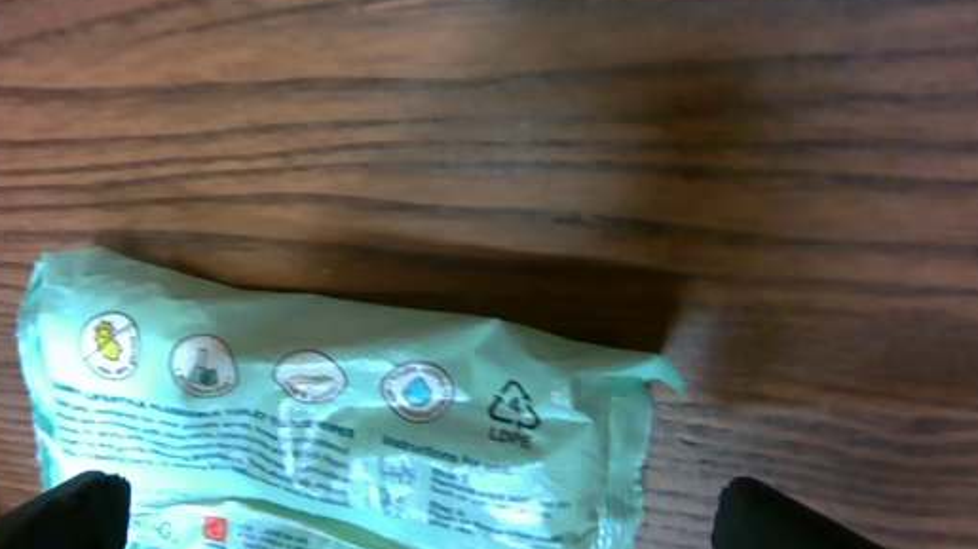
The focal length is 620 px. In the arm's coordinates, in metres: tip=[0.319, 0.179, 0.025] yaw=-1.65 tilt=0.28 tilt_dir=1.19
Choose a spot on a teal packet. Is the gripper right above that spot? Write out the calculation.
Teal packet: at (376, 454)
Where the gripper would land: (442, 459)
Error right in the picture: about -0.012 m
Error up in the picture: about -0.001 m
Picture right, in the arm's axes = (cos(yaw), sin(yaw)) = (cos(-1.65), sin(-1.65)) = (-0.079, -0.997)
Picture up, in the arm's axes = (-sin(yaw), cos(yaw)) = (0.997, -0.079)
Move = error right * picture right + error up * picture up = -0.012 * (-0.079, -0.997) + (-0.001) * (0.997, -0.079) = (0.000, 0.012) m
New position = tip + move = (0.319, 0.179) + (0.000, 0.012) = (0.319, 0.191) m
Distance to move = sqrt(0.000^2 + 0.012^2) = 0.012 m
Lined up (within 0.02 m)? 0.012 < 0.02, so yes
